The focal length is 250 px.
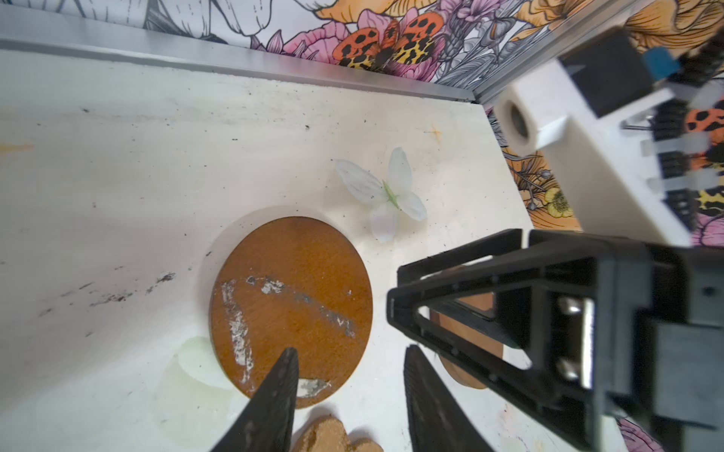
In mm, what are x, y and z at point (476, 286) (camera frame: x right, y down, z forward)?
(51, 26, 104)

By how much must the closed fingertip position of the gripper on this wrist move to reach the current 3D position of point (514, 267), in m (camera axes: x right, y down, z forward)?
(0.062, -0.033, 0.002)

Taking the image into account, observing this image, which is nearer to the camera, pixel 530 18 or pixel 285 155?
pixel 285 155

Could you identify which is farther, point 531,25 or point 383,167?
point 531,25

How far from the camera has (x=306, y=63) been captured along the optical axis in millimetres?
261

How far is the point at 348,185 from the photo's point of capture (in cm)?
23.1

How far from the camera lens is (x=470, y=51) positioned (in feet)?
1.26

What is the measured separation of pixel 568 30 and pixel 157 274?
2.011ft

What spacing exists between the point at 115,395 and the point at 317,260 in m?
0.12

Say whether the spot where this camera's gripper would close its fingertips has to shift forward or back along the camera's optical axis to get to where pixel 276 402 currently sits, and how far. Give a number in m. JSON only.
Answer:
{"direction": "back", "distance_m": 0.027}

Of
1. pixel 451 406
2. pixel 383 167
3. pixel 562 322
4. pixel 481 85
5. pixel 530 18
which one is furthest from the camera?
pixel 481 85

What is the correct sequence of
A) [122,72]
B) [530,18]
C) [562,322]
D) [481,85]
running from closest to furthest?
[562,322]
[122,72]
[530,18]
[481,85]

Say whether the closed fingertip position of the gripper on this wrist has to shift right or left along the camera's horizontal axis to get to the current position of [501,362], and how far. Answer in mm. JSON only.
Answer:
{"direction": "right", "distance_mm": 61}

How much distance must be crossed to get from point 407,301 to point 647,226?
96mm

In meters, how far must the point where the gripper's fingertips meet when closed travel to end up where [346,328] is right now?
0.09

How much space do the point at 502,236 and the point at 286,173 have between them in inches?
6.10

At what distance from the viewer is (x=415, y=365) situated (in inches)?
3.32

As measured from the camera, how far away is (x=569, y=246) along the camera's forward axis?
89 mm

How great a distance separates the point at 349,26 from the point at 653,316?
288 millimetres

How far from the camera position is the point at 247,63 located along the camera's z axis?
0.22m

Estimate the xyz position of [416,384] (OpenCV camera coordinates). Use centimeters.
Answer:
(2.1, 5.0, 8.2)

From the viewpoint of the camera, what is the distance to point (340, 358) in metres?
0.17

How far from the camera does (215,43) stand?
21.0 centimetres

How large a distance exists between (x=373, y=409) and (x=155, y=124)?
22.8cm

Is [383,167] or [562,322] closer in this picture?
[562,322]

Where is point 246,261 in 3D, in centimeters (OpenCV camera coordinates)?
(-6.4, 2.4, 15.3)

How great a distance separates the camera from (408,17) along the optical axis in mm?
272
